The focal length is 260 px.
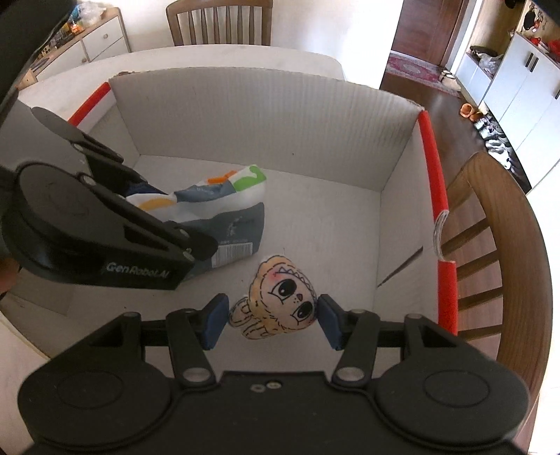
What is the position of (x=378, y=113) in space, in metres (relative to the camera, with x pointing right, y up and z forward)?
(0.079, 0.097, 0.172)

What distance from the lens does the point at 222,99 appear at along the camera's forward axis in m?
0.19

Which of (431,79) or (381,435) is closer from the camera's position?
(381,435)

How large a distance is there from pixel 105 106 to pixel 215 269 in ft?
0.62

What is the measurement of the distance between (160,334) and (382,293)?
0.16 meters

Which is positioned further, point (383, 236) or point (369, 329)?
point (383, 236)

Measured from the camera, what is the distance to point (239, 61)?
0.38 m

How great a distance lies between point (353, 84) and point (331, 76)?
0.839ft

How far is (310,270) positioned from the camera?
21.4cm

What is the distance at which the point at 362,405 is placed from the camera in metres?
0.05

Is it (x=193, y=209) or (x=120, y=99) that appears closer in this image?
(x=193, y=209)

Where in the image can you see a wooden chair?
(523,262)

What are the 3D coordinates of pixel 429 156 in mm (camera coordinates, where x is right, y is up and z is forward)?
(98, 53, 138)

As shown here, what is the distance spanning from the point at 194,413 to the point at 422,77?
273.4 centimetres

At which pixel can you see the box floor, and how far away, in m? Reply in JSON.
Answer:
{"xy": [332, 216], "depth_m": 0.236}

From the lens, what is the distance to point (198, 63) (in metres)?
0.38

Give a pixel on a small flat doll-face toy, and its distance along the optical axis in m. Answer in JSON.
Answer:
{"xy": [280, 297], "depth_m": 0.136}

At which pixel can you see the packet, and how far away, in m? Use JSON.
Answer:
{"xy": [227, 210], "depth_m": 0.176}

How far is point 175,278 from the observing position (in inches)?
4.47

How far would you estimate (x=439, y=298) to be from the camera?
0.336ft

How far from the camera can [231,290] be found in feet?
0.67
